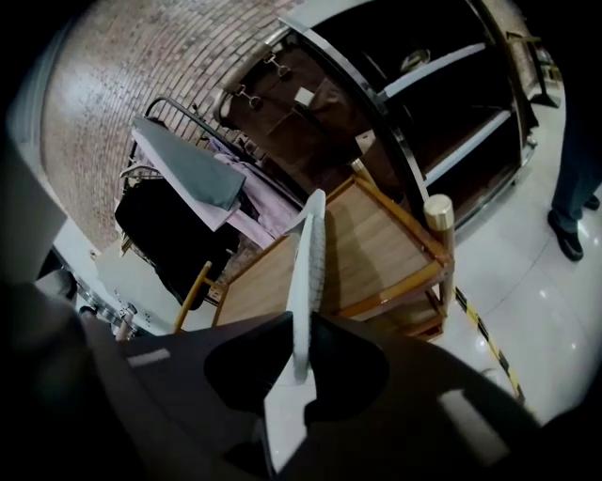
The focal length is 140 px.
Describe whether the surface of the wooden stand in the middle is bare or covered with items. The top of the wooden stand looks mostly bare.
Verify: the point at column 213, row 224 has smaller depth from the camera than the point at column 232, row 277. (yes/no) yes
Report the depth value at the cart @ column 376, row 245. 16.2 cm
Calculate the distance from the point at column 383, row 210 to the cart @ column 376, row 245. 6.1 cm
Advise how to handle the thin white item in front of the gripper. Grip it gently so it doesn't bend.
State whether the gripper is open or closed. The gripper looks closed on a thin white object.
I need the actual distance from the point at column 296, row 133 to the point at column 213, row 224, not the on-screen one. 34.8 cm
